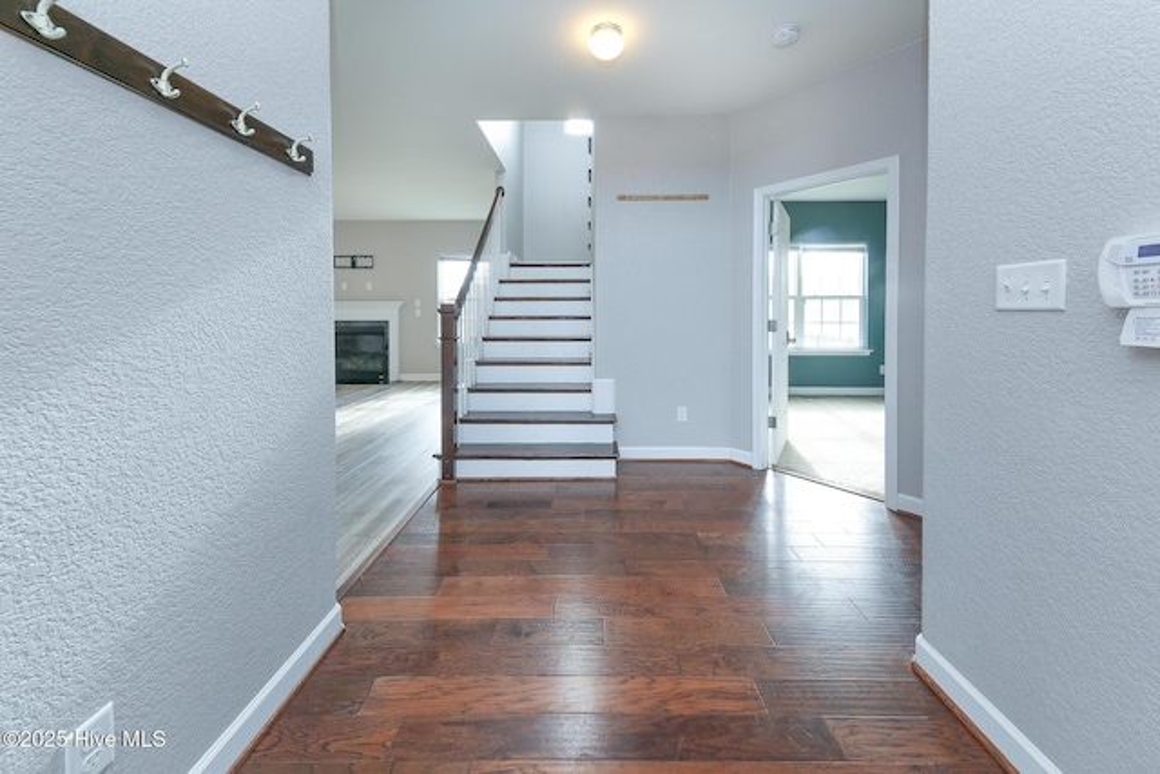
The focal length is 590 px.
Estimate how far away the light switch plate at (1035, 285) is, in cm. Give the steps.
Edge pixels: (995, 285), (1066, 285)
Actual span ≈ 14.5 cm
Apparent span = 1066 − 995 = 71 px
Distance = focal length × actual span / apparent span = 590 × 14.5 / 71 = 120.5 cm
